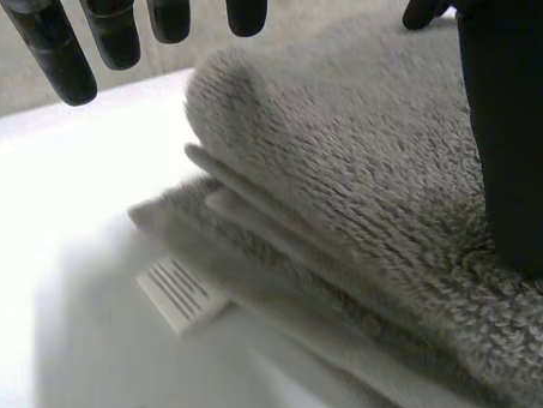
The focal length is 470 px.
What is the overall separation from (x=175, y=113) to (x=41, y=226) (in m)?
0.216

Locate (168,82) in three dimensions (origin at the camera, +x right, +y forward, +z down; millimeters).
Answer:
(-138, 632, -163)

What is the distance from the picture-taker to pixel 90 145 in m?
0.501

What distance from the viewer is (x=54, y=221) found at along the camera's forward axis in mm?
398

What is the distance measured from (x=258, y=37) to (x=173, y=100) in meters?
0.195

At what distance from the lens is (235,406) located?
0.258 metres

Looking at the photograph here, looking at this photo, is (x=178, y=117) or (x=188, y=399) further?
(x=178, y=117)

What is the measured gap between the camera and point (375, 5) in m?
0.775

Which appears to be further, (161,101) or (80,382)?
(161,101)

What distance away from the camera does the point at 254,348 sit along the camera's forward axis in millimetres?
288

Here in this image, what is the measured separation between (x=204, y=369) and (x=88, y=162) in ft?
0.920

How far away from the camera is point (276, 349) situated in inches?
11.28

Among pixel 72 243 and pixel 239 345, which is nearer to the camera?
pixel 239 345

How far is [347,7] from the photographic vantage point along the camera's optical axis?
0.752 meters

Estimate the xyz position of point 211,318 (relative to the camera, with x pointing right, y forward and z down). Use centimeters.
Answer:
(-3.9, 30.8, 7.5)

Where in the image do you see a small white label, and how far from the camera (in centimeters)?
[180,293], 31.8 centimeters

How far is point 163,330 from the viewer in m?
0.301

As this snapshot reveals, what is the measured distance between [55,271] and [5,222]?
9.2 centimetres

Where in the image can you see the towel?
[361, 198]
